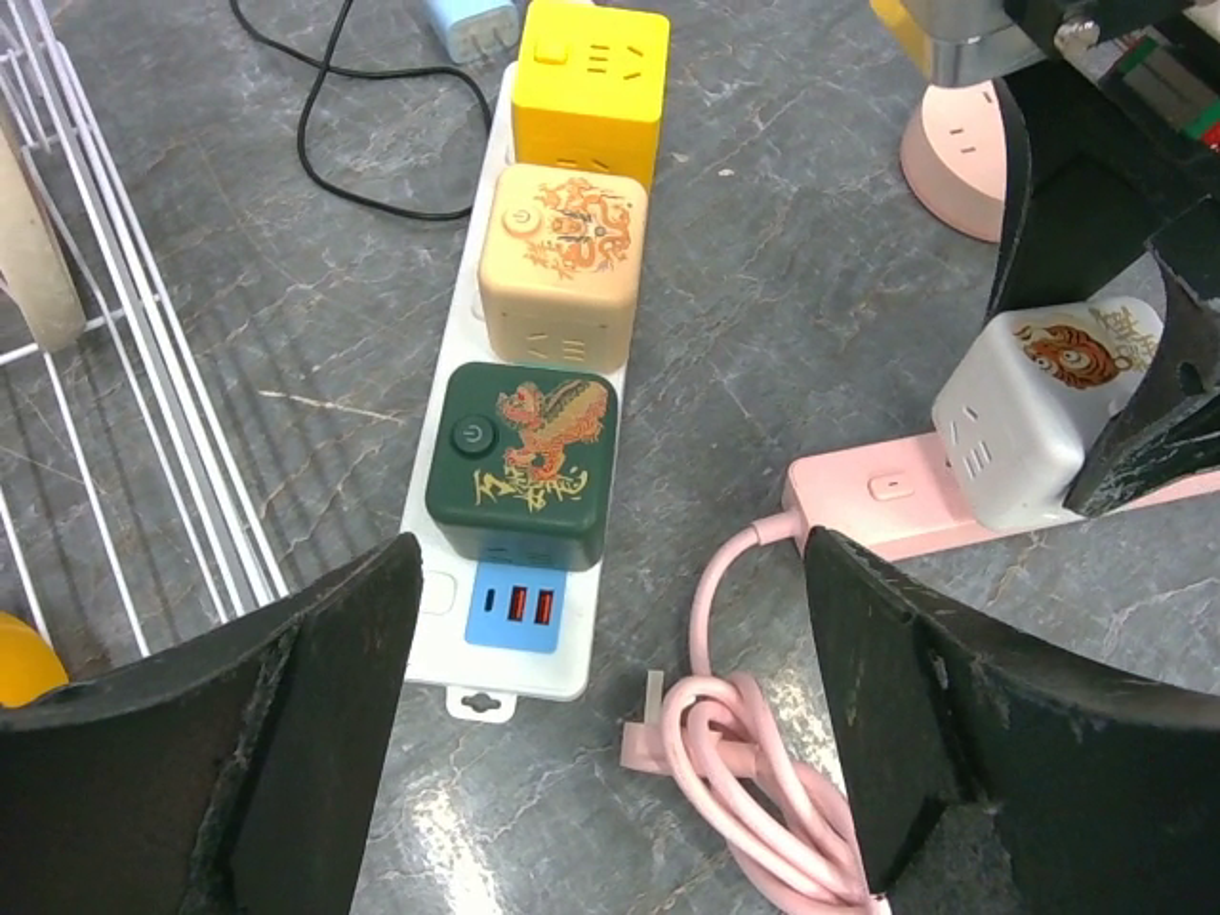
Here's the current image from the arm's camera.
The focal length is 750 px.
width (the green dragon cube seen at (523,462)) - 5 cm
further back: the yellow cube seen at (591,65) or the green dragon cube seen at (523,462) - the yellow cube
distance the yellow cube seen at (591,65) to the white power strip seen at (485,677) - 24 cm
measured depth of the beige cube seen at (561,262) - 26 cm
